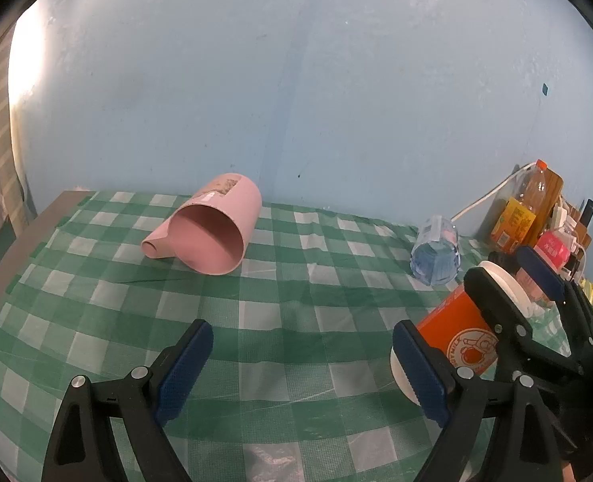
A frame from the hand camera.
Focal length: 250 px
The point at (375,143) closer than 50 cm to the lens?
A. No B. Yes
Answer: B. Yes
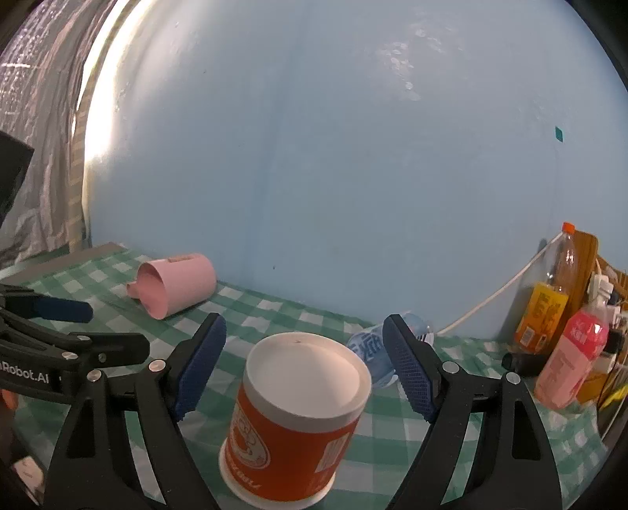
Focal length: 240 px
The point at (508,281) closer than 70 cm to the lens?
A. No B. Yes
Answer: B. Yes
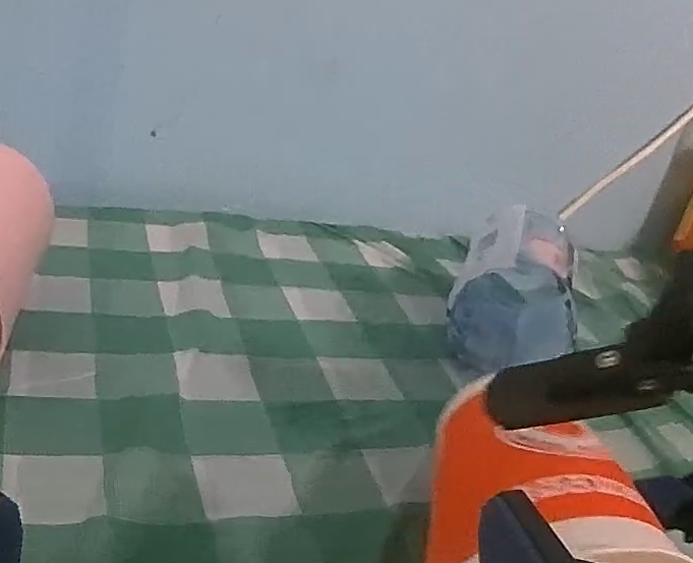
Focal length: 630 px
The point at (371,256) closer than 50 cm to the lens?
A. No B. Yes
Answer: B. Yes
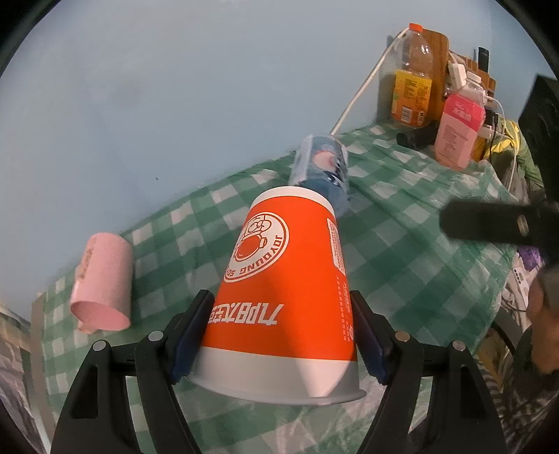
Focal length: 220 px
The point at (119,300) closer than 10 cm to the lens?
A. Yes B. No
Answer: B. No
